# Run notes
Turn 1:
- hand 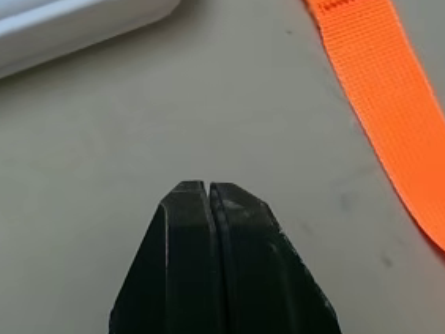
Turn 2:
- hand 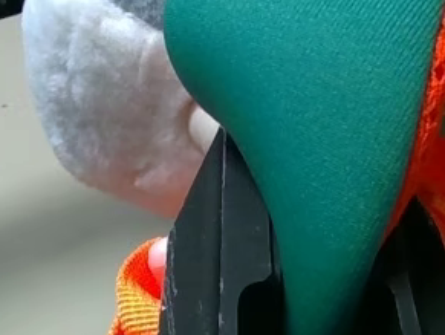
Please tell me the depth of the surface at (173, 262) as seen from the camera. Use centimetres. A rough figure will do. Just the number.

9

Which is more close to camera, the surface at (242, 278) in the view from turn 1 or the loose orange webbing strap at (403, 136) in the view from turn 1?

surface at (242, 278) in the view from turn 1

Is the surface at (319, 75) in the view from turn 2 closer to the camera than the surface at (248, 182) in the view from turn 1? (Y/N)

Y

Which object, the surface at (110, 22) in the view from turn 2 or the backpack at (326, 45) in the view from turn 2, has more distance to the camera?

surface at (110, 22) in the view from turn 2

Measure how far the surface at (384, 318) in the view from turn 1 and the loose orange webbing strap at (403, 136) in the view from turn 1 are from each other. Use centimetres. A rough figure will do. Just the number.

5

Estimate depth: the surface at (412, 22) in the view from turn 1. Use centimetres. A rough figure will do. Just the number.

17

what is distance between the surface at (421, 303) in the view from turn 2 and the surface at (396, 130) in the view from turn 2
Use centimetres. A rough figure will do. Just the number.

2

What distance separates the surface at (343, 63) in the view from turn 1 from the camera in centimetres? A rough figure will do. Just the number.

17

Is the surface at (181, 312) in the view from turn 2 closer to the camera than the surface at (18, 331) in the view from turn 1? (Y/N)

Y

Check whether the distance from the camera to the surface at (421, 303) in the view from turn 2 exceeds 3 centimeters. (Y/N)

Y

